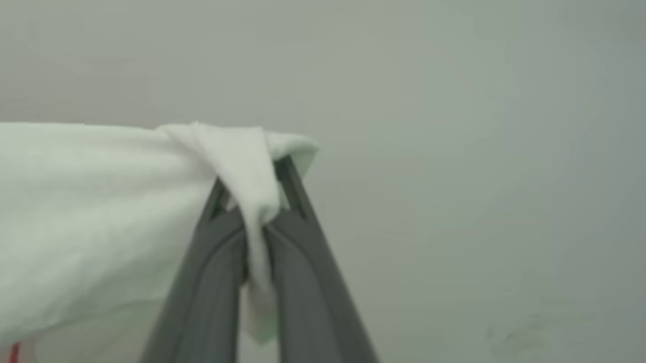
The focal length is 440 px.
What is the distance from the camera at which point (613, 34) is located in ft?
1.31

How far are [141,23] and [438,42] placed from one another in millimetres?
260

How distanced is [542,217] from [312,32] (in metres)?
0.29

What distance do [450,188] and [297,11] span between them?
0.22 m

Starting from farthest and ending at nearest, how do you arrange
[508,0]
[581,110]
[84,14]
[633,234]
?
[633,234] > [581,110] > [508,0] > [84,14]

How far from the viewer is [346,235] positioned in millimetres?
455

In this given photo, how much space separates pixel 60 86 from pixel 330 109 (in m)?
0.25

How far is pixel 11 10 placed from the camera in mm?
330

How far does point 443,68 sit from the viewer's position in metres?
0.40

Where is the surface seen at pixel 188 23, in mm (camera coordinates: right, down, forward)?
(-117, -137, 353)

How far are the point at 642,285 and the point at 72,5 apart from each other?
0.63 metres

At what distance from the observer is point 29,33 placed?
0.34 meters

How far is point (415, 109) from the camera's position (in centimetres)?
41.0

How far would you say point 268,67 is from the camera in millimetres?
378

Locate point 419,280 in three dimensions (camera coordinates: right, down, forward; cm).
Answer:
(9.7, 10.1, 48.4)

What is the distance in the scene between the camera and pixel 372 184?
436mm

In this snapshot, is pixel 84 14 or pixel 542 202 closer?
pixel 84 14

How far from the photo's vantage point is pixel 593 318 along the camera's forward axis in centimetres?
52.3

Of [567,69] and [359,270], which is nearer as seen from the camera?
[567,69]

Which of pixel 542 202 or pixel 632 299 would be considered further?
pixel 632 299

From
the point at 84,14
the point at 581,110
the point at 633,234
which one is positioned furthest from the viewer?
the point at 633,234

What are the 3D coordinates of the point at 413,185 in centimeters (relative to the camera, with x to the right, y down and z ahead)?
(8.5, 0.2, 44.0)

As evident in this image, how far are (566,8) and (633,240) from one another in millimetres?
252
